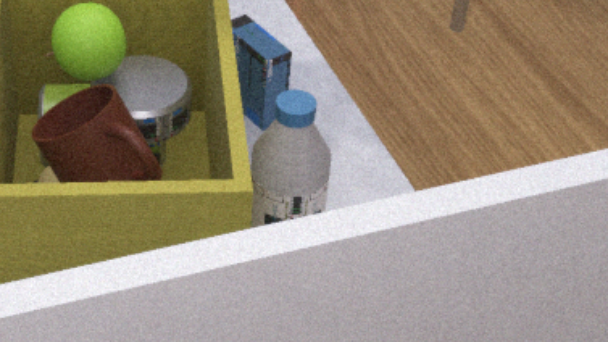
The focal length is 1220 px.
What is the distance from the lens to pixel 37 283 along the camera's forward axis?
56.6 centimetres

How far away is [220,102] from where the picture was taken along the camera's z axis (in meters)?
0.948

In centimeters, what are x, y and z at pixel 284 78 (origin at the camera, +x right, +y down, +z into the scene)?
(-1.7, -8.5, 111.5)

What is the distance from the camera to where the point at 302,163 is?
3.016 feet

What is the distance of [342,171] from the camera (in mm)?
1109

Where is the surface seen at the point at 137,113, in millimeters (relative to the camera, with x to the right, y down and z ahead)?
(-133, -46, 970)

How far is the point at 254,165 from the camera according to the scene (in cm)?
93.7

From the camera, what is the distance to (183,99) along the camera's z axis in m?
0.989

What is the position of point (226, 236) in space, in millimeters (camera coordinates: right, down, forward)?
(-38, 32, 600)

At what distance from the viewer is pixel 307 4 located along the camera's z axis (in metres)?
2.499

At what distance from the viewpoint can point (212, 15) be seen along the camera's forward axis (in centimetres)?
101.7

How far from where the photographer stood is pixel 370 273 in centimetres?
63.1
